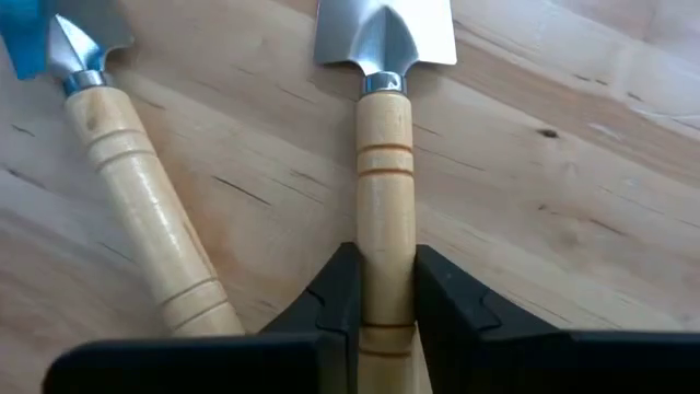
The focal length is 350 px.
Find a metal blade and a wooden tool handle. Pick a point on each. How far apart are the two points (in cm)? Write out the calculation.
Metal blade: at (385, 34), depth ≈ 10.4 cm
Wooden tool handle: at (385, 124), depth ≈ 9.6 cm
Offset across the image ≈ 2.9 cm
Depth offset = 10.4 − 9.6 = 0.8 cm
Total distance = √(offset across the image² + depth offset²) = √(2.9² + 0.8²) = 3.0 cm
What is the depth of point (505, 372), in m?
0.049
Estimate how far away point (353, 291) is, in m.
0.073
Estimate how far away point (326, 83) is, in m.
0.113
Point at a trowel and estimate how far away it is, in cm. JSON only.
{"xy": [61, 33], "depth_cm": 9.3}
